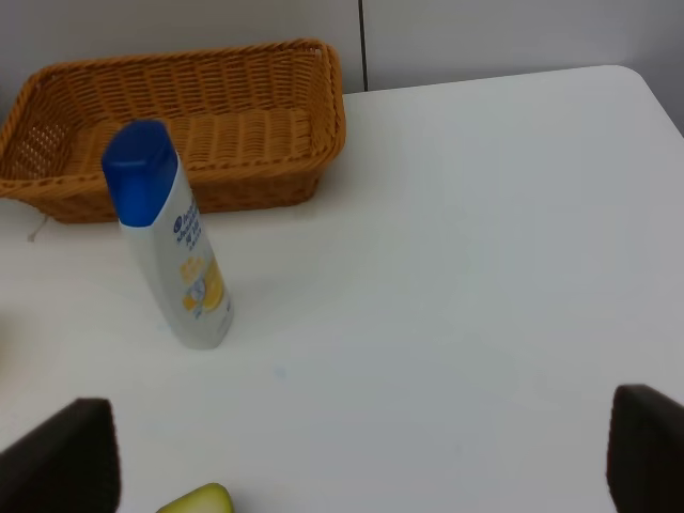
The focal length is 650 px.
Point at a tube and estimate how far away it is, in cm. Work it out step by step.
Position in the image: (171, 236)
Opposite edges: (131, 250), (201, 225)
Span in pixels = √((201 - 131)² + (250 - 225)²) = 74 px
Actual span ≈ 4.6 cm
Depth = focal length · actual span / span in pixels = 650 · 4.6 / 74 = 40.4 cm
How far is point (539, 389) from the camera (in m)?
0.43
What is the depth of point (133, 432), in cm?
43.5
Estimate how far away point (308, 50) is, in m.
0.66
